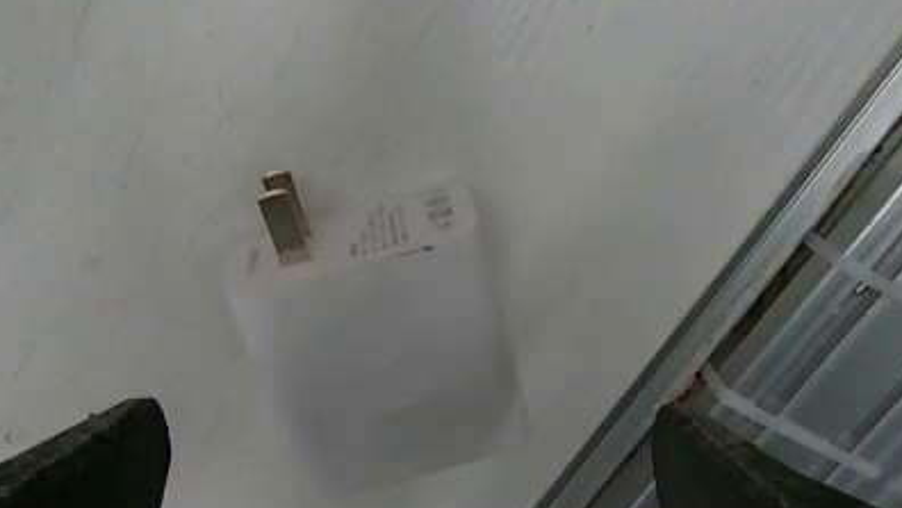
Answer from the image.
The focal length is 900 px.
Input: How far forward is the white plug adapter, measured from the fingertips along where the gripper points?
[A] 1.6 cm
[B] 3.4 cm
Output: [B]
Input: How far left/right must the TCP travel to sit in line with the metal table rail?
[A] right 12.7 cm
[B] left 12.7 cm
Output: [A]
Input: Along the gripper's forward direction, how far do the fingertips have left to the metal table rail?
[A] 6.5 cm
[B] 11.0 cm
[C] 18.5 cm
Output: [A]
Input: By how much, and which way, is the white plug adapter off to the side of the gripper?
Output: Left 0.7 cm.
